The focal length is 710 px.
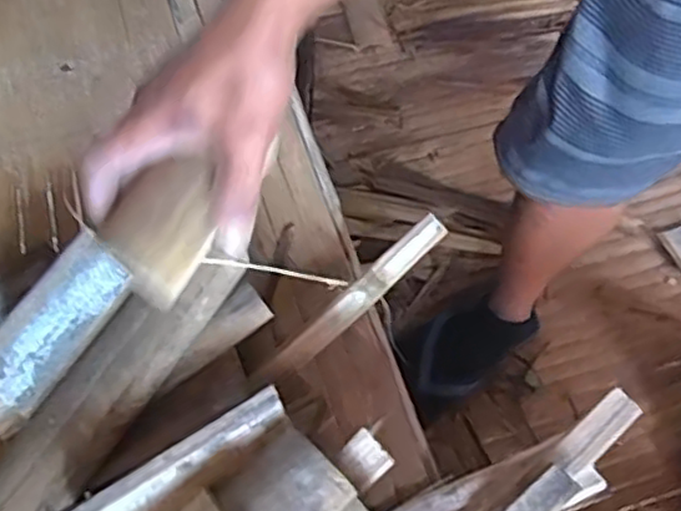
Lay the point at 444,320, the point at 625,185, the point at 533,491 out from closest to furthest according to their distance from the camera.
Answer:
the point at 533,491 < the point at 625,185 < the point at 444,320

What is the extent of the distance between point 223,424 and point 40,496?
0.129m

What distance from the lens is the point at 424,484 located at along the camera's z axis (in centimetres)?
51.1

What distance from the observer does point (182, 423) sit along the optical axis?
46.5 centimetres

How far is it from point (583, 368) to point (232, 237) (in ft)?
2.846

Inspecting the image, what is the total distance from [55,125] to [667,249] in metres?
0.935

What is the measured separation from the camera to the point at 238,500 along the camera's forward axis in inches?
15.63

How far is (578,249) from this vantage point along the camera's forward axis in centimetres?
83.5

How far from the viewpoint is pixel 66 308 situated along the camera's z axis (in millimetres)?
487

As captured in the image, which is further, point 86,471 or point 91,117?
point 91,117

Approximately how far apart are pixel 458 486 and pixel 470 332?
1.760 feet

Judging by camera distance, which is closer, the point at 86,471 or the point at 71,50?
the point at 86,471

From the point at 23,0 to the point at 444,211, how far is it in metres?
0.700

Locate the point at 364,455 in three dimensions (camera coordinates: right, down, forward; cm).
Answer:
(1.1, 11.1, 42.2)

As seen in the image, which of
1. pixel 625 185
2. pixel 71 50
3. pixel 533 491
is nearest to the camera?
pixel 533 491

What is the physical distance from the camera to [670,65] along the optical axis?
0.583 m

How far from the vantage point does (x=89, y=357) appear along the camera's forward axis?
48.6 centimetres

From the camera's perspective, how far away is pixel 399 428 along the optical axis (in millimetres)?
535

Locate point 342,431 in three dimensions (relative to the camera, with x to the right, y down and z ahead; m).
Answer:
(-0.001, 0.122, 0.523)

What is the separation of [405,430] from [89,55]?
45.0 cm

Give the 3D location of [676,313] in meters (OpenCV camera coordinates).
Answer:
(0.483, 0.078, 1.132)

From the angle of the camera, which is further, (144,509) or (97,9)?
(97,9)

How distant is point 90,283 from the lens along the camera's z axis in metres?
0.495
